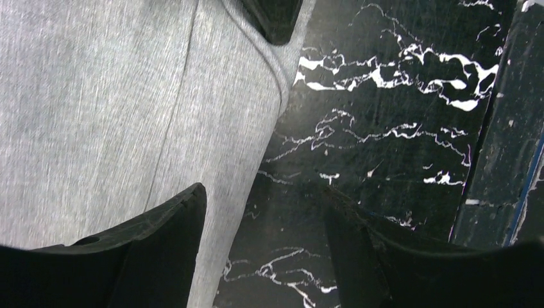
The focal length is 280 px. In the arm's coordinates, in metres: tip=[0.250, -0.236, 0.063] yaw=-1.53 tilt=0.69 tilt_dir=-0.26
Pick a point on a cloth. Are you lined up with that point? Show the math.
Cloth: at (146, 83)
Spot straight below the gripper: (250, 172)
Error right in the image ≈ -0.061 m
Error up in the image ≈ 0.057 m
Image right, in the arm's axes = (cos(yaw), sin(yaw)) = (cos(-1.53), sin(-1.53)) = (0.041, -0.999)
Image up, in the arm's axes = (-sin(yaw), cos(yaw)) = (0.999, 0.041)
Move = error right × image right + error up × image up = -0.061 × (0.041, -0.999) + 0.057 × (0.999, 0.041) = (0.054, 0.063) m
Goal = tip + move = (0.250, -0.236) + (0.054, 0.063) = (0.304, -0.173) m
Distance to move = √(0.054² + 0.063²) = 0.083 m
Lined up (within 0.02 m)? 0.083 ≥ 0.02, so no
